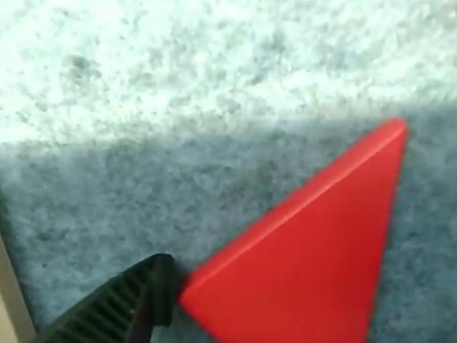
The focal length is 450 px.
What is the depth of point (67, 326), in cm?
9.2
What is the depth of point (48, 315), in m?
0.128
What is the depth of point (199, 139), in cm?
10.9
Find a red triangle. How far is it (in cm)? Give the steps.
Position in the image: (284, 295)
Edges: (227, 246), (378, 275)
Apparent span = √((378 - 227)² + (275 - 246)²) = 154 px
Physical span ≈ 3.7 cm
Depth = focal length · physical span / apparent span = 450 · 3.7 / 154 = 10.8 cm
